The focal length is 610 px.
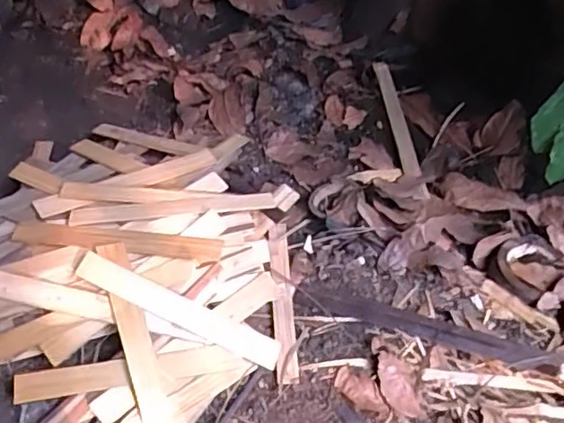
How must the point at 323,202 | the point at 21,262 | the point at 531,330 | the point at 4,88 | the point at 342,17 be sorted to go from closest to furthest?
the point at 21,262, the point at 531,330, the point at 323,202, the point at 4,88, the point at 342,17

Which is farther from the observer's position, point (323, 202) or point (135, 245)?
point (323, 202)

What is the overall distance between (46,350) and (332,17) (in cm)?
75.1

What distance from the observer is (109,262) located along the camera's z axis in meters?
0.62

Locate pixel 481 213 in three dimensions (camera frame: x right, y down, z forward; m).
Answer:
(0.249, 0.002, 0.782)

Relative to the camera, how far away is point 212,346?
635mm

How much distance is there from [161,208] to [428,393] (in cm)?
34.3

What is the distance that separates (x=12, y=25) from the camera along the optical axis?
112.8cm

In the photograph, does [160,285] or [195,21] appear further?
[195,21]

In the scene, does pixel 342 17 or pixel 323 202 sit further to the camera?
pixel 342 17

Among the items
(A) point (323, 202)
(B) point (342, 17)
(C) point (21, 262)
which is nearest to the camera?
(C) point (21, 262)

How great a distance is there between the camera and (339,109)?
0.94 metres

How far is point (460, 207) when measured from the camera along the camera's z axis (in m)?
0.79

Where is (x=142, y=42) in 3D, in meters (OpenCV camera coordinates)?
(-0.249, -0.301, 1.067)

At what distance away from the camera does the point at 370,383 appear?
2.030 ft

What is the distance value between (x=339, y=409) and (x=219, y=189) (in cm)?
27.8

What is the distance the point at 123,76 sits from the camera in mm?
1059

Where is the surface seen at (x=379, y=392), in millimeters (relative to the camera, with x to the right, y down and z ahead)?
(96, 180, 613)

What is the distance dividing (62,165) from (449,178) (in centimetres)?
50.6

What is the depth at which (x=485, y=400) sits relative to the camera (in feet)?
2.03

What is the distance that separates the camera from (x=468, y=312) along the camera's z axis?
0.70m

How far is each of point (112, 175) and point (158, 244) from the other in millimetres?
150

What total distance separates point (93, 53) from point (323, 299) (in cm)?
70.5
